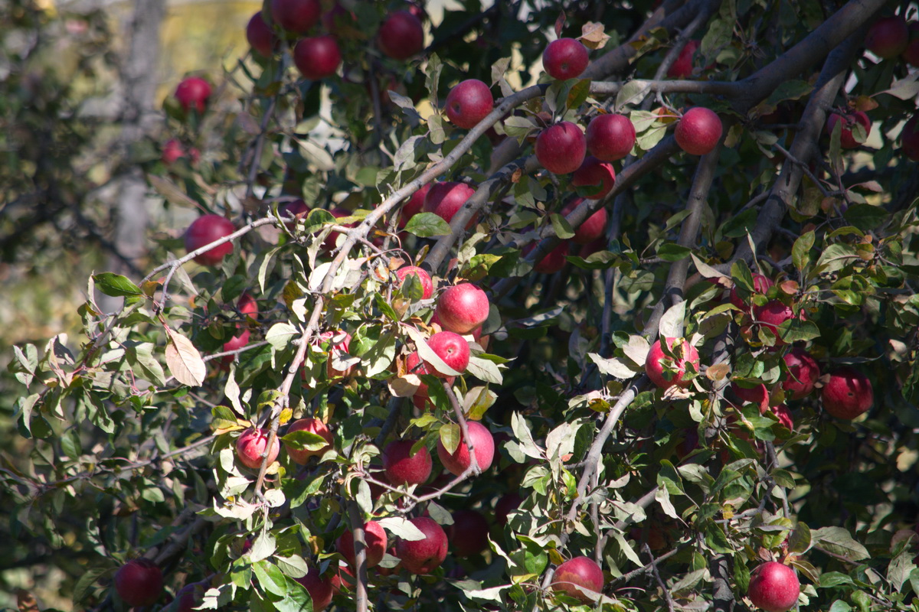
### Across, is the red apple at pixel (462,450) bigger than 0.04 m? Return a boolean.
true

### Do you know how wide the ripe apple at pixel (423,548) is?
0.07 m

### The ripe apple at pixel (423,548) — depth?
1.41 m

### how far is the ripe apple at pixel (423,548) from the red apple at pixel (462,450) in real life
0.19 m

